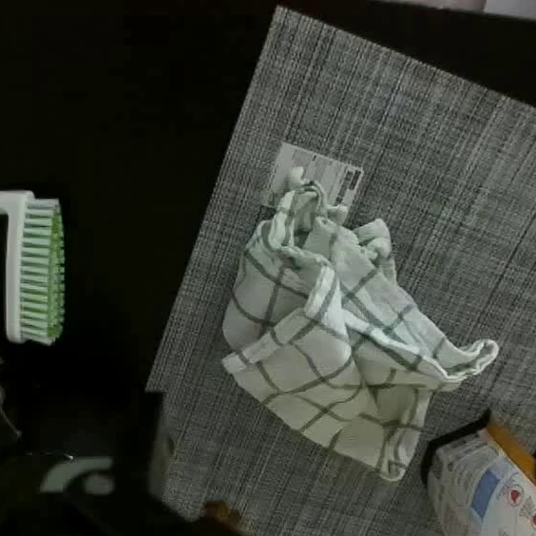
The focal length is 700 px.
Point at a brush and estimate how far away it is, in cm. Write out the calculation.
Position in the image: (40, 271)
Opposite edges: (13, 191), (15, 342)
Size in the image = √((15 − 13)² + (342 − 191)²) = 151 px
Physical size ≈ 10.2 cm
Distance from the camera = focal length × physical size ÷ size in the image = 700 × 10.2 ÷ 151 = 47.3 cm
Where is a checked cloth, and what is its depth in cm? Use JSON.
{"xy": [338, 323], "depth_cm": 43.2}
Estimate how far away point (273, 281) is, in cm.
45.3
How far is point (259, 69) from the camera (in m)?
0.45
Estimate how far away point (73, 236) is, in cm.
49.0
